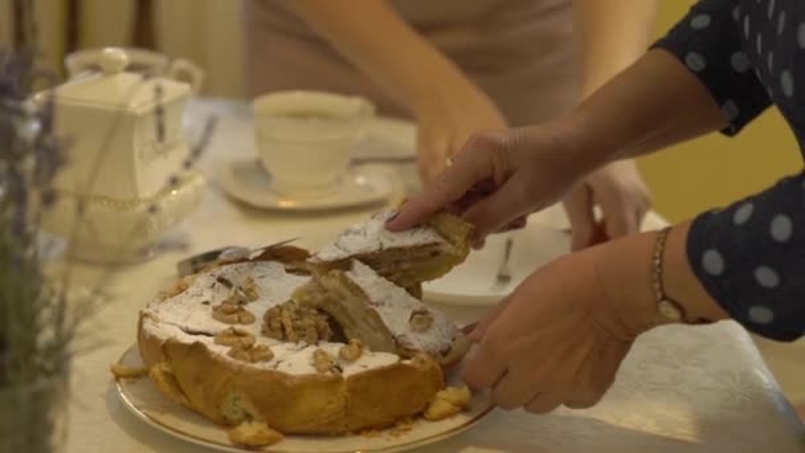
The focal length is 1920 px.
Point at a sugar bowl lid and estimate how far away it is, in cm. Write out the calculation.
Location: (119, 86)
Endpoints: (56, 88), (189, 88)
Size in pixels = 189 − 56 = 133 px
Real size ≈ 11.2 cm
Distance from the camera = focal length × real size ÷ size in pixels = 1920 × 11.2 ÷ 133 = 161.7 cm
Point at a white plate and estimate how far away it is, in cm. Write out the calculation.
Location: (265, 198)
Endpoints: (221, 184), (391, 191)
Size in pixels = √((391 − 221)² + (191 − 184)²) = 170 px
Real size ≈ 16.1 cm
Distance from the camera = focal length × real size ÷ size in pixels = 1920 × 16.1 ÷ 170 = 181.8 cm
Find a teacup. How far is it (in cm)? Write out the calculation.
Location: (139, 65)
Endpoints: (65, 57), (204, 73)
Size in pixels = √((204 − 65)² + (73 − 57)²) = 140 px
Real size ≈ 13.9 cm
Distance from the camera = focal length × real size ÷ size in pixels = 1920 × 13.9 ÷ 140 = 190.6 cm
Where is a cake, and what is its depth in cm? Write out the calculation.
Location: (310, 337)
Endpoints: (143, 360), (445, 318)
Size in pixels = √((445 − 143)² + (360 − 318)²) = 305 px
Real size ≈ 21.7 cm
Distance from the camera = focal length × real size ÷ size in pixels = 1920 × 21.7 ÷ 305 = 136.6 cm
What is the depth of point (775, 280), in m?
1.245
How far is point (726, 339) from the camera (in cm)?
154.6
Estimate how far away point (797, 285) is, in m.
1.242
